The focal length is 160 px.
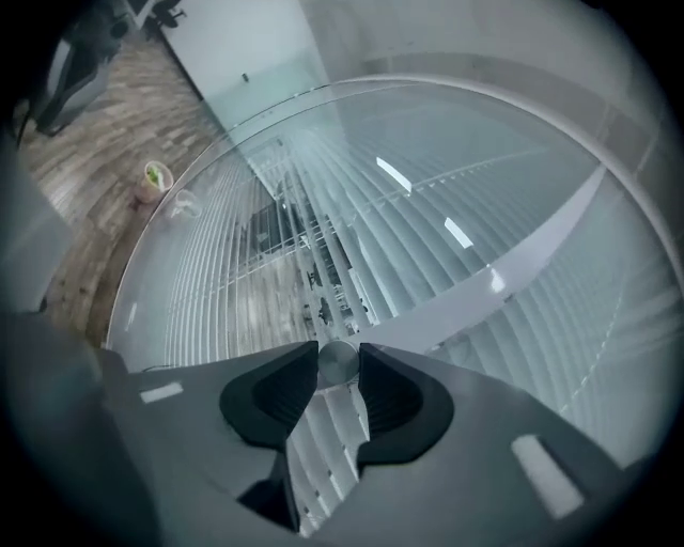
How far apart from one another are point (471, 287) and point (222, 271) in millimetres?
334

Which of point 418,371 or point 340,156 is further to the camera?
point 340,156

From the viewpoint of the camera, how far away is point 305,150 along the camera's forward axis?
0.357 m

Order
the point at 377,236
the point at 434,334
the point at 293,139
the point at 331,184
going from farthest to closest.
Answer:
1. the point at 293,139
2. the point at 331,184
3. the point at 377,236
4. the point at 434,334

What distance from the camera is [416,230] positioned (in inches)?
6.71

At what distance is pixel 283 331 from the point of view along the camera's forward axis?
0.160m

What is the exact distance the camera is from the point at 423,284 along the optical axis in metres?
0.140

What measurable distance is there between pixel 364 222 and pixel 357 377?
168 mm

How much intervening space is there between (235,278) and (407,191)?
11.23 inches

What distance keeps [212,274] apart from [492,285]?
1.257ft

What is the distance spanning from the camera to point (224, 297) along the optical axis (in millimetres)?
213

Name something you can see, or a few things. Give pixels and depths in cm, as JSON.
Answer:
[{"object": "small round silvery knob", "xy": [339, 363], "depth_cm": 9.4}]

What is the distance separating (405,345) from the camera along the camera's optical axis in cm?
9.9

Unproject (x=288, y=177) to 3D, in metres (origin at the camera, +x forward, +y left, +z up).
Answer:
(0.310, 0.119, 0.200)

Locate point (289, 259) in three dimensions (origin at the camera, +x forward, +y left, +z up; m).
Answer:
(0.208, 0.072, 0.015)

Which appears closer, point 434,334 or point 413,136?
point 434,334

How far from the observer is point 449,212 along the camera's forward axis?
0.168 metres

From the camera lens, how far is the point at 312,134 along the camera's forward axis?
403 mm
